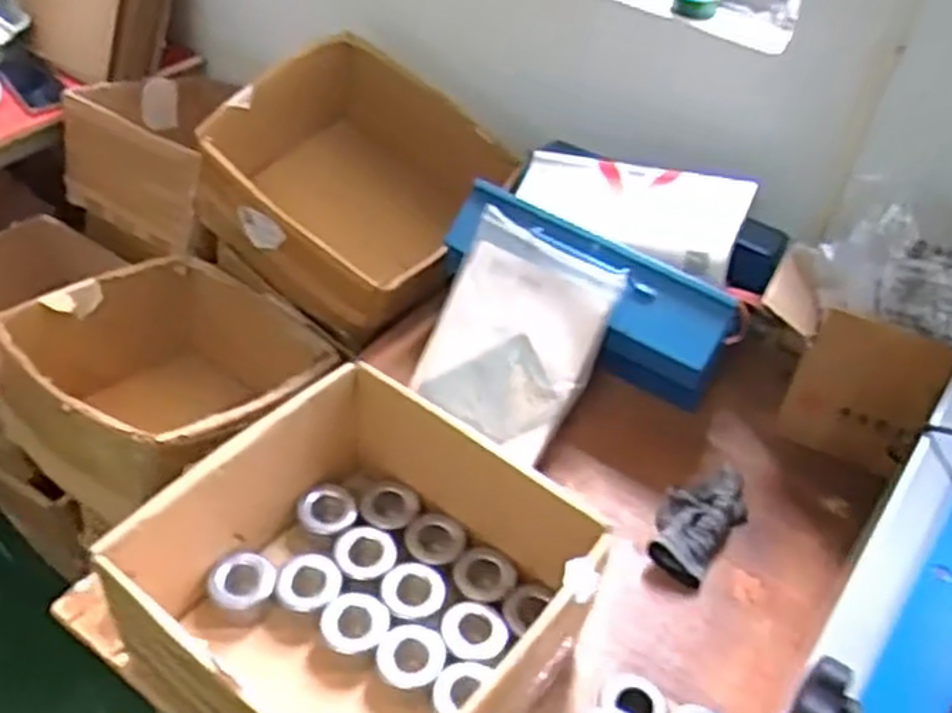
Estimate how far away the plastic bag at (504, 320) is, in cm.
104.8
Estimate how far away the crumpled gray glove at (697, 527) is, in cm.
100.0
